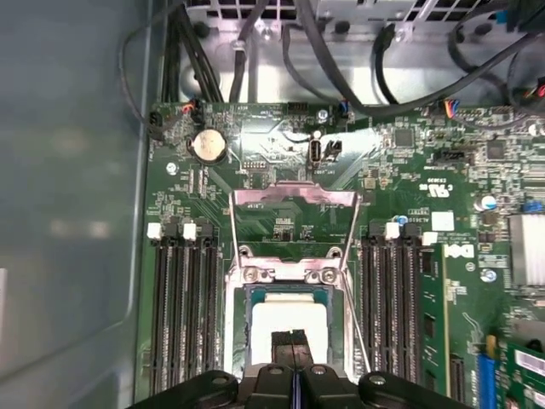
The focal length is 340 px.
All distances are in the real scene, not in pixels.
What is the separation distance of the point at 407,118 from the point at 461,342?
5.55 inches

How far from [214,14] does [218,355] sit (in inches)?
8.64

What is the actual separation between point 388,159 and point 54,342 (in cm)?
19.7

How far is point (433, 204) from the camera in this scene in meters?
0.209

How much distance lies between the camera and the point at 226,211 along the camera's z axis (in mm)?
210

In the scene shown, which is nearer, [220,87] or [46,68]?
[46,68]

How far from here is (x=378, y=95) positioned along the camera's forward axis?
23.1cm

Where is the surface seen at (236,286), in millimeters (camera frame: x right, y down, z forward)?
(-21, 47, 202)

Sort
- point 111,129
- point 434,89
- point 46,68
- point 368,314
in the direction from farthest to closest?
point 434,89 → point 368,314 → point 111,129 → point 46,68

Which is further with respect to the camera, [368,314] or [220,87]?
[220,87]

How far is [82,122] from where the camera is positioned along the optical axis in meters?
0.146

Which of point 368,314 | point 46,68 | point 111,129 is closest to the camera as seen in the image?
point 46,68

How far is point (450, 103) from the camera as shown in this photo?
197mm

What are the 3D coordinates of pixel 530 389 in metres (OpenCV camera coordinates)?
(0.126, 0.088, 0.162)

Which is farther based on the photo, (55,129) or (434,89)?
(434,89)

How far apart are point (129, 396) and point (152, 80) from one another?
0.645 ft

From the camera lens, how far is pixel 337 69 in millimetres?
169

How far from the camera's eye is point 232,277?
0.203 meters

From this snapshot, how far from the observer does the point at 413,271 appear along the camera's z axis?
200 mm

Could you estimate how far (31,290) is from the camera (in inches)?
4.62

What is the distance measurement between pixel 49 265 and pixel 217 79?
165 millimetres

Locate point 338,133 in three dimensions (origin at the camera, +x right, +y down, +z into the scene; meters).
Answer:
(0.043, -0.048, 0.215)

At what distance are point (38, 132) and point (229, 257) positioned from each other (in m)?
0.119
